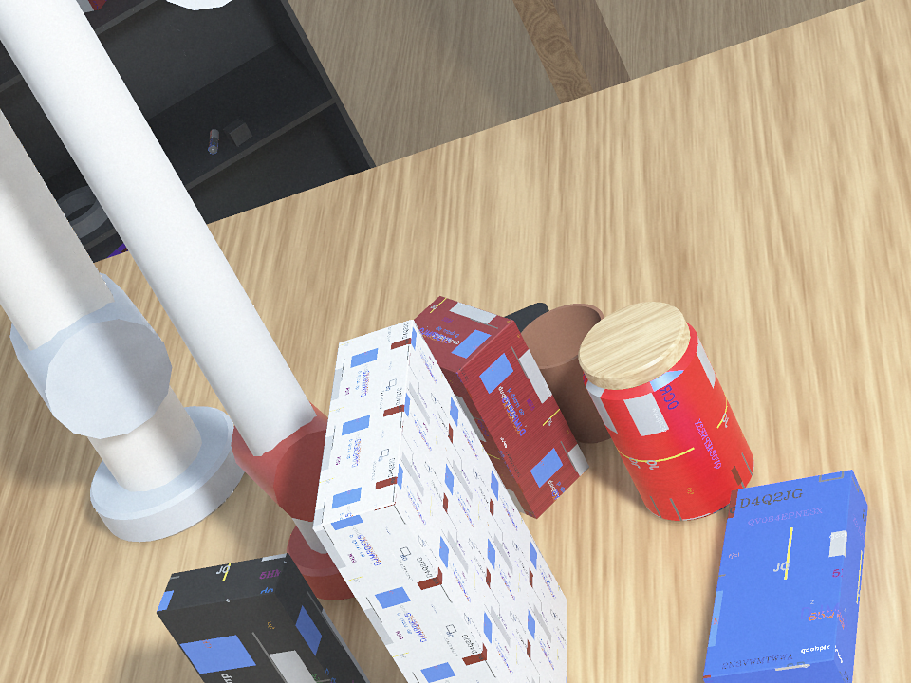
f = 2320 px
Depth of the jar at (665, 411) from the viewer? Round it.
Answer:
Approximately 5 ft.
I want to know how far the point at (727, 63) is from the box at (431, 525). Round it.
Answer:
That's roughly 3 ft.
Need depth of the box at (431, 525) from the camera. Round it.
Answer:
Around 5 ft.
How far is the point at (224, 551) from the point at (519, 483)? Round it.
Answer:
I get 1 ft.
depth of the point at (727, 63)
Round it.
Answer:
The camera is 7 ft from the point at (727, 63).
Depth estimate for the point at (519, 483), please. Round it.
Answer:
Somewhere near 6 ft.
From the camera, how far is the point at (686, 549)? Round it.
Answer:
Maybe 6 ft.
